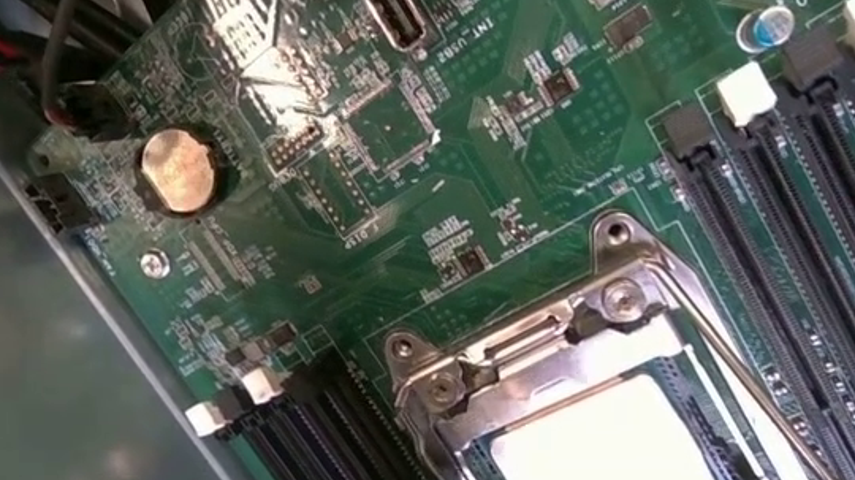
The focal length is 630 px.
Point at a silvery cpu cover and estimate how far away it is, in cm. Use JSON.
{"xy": [532, 358], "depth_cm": 14.0}
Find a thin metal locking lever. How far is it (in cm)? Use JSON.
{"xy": [735, 360], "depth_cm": 11.7}
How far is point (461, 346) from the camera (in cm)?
14.8
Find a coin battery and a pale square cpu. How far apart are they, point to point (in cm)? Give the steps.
Coin battery: pixel (176, 168), depth ~ 14.9 cm
Pale square cpu: pixel (610, 457), depth ~ 14.2 cm
Difference across the image ~ 12.2 cm
Depth difference = 14.9 - 14.2 = 0.7 cm
Straight-line distance = sqrt(difference across the image**2 + depth difference**2) = sqrt(12.2**2 + 0.7**2) = 12.2 cm
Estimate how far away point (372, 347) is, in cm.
15.8
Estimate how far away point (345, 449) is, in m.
0.165
